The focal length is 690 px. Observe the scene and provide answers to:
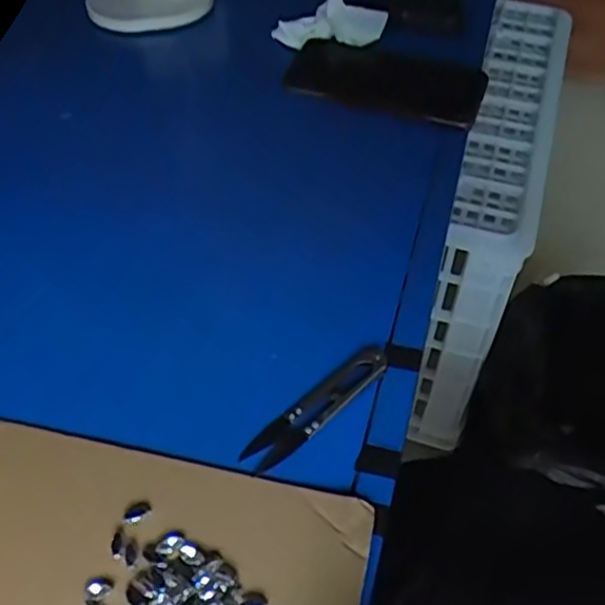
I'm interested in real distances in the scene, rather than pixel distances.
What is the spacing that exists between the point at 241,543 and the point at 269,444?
0.058 metres

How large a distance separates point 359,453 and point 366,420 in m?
0.021

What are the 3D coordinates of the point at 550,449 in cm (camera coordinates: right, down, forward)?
(29.0, 17.2, 81.0)

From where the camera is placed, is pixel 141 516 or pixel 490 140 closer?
pixel 141 516

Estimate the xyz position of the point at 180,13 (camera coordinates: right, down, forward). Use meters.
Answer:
(-0.116, -0.275, 0.653)

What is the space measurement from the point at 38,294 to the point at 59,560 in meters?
0.406

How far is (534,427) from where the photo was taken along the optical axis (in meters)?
0.836

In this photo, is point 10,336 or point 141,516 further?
point 10,336

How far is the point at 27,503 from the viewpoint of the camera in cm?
37.8

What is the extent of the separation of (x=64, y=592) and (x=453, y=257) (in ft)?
1.527

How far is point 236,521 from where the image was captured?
14.28 inches

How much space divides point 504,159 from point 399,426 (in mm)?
426

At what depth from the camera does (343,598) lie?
13.49 inches

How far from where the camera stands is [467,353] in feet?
2.608

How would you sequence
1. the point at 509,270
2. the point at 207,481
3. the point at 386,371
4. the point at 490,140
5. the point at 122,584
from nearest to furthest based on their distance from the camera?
the point at 122,584 < the point at 207,481 < the point at 386,371 < the point at 509,270 < the point at 490,140

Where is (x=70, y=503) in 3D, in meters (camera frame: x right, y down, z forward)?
(-0.125, 0.108, 0.375)

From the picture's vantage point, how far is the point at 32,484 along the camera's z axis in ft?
1.256

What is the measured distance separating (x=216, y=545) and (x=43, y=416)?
41.2 cm

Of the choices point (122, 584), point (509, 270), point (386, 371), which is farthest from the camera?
point (509, 270)

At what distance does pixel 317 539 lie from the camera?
0.359 metres

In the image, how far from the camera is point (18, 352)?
0.710 m

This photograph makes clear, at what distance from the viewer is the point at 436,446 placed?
0.953 m

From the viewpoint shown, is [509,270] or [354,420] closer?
[354,420]
